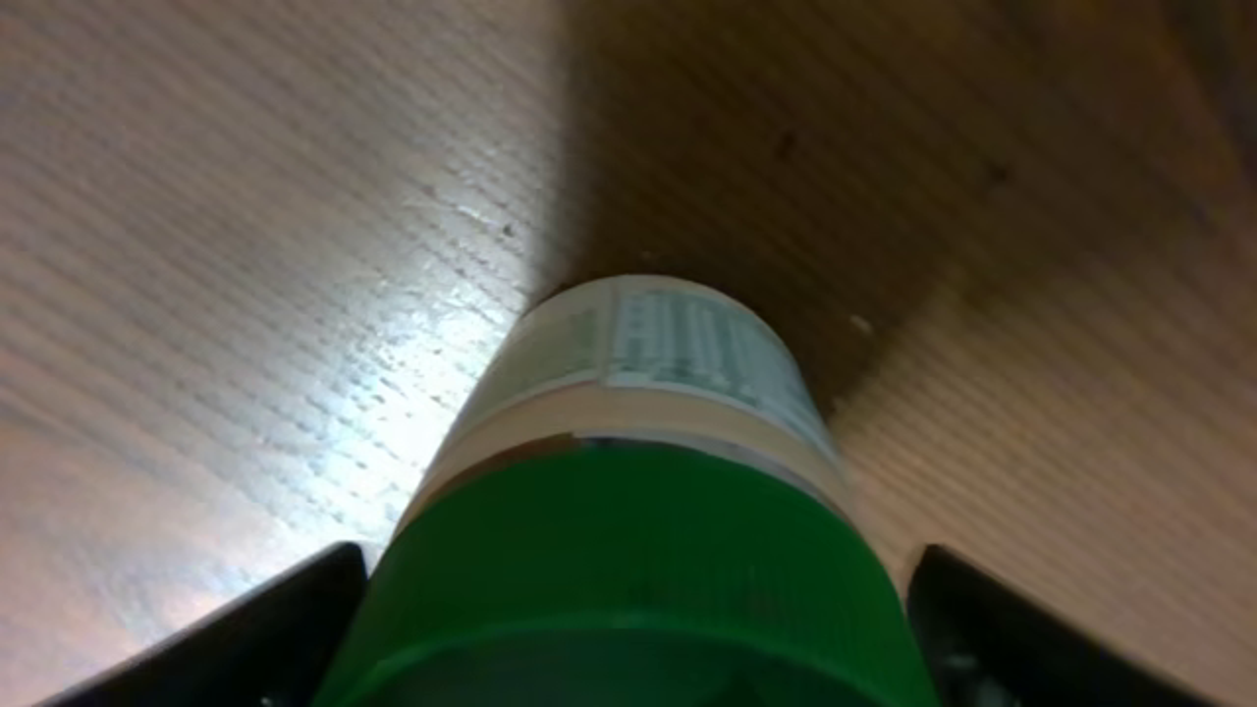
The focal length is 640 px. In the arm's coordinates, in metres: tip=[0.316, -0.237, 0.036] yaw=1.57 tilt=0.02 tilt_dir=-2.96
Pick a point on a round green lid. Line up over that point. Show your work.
Round green lid: at (625, 576)
Spot straight below the gripper: (630, 415)
Offset right in the image ≈ 0.000 m
Offset up in the image ≈ 0.028 m, ignoring height (the point only appears below the landing spot because of the viewpoint)
Image right, in the arm's axes = (cos(yaw), sin(yaw)) = (cos(1.57), sin(1.57)) = (0.001, 1.000)
Image up, in the arm's axes = (-sin(yaw), cos(yaw)) = (-1.000, 0.001)
Move = offset right · image right + offset up · image up = 0.000 · (0.001, 1.000) + 0.028 · (-1.000, 0.001) = (-0.028, 0.000) m
Goal = tip + move = (0.316, -0.237) + (-0.028, 0.000) = (0.288, -0.237) m
Distance to move = √((-0.028)² + 0.000²) = 0.028 m
Lined up to begin with (within 0.02 m)? 0.028 ≥ 0.02, so no
